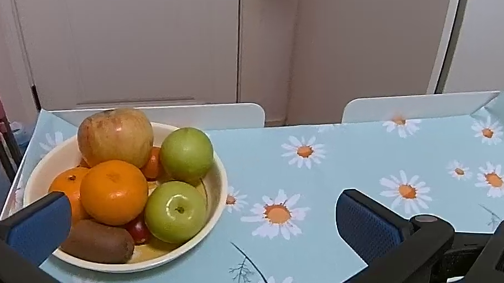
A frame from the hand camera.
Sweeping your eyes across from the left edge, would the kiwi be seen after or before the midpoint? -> before
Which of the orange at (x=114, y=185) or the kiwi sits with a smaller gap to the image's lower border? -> the kiwi
